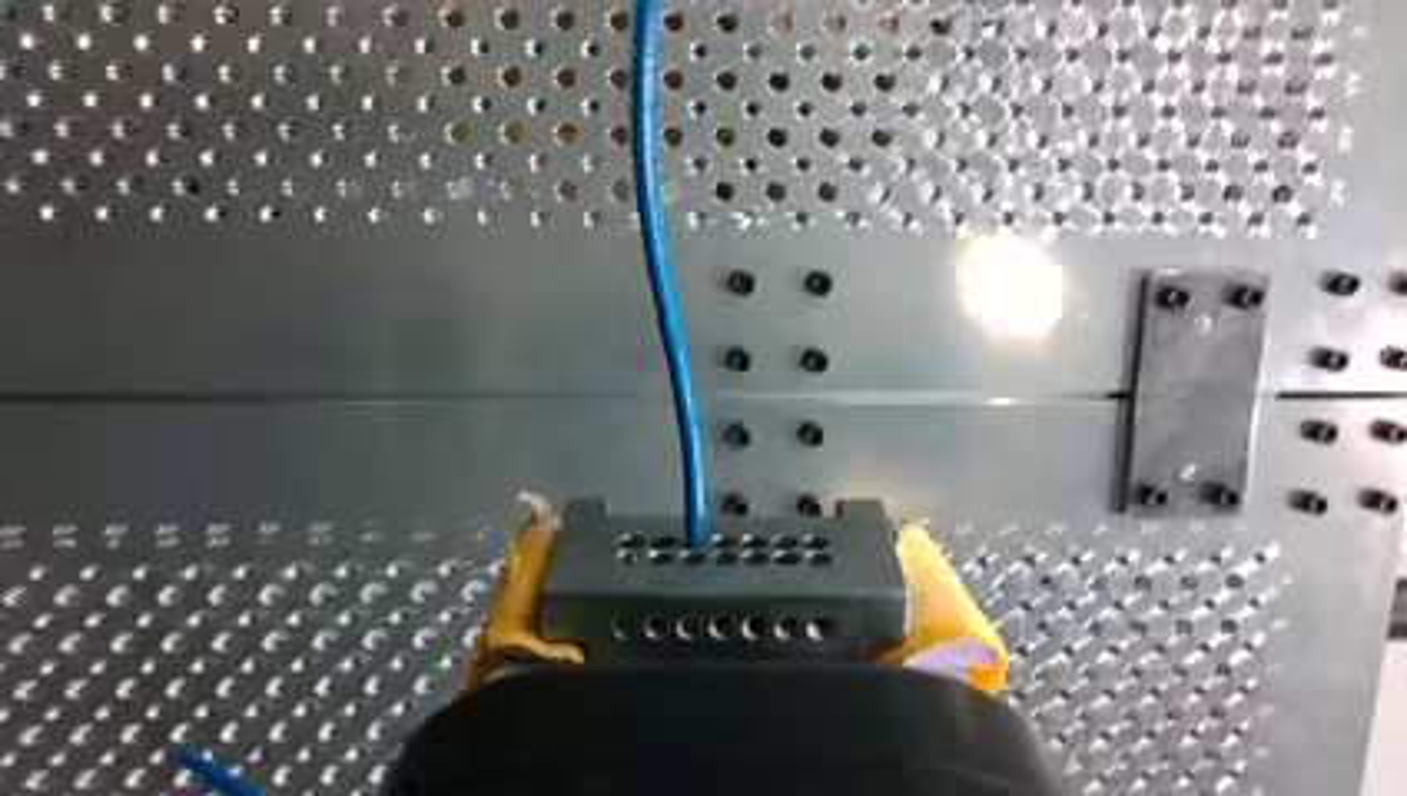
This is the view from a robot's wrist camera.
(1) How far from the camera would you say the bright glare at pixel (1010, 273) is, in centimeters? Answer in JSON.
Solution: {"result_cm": 39.4}
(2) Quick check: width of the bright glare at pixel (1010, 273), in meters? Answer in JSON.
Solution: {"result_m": 0.041}
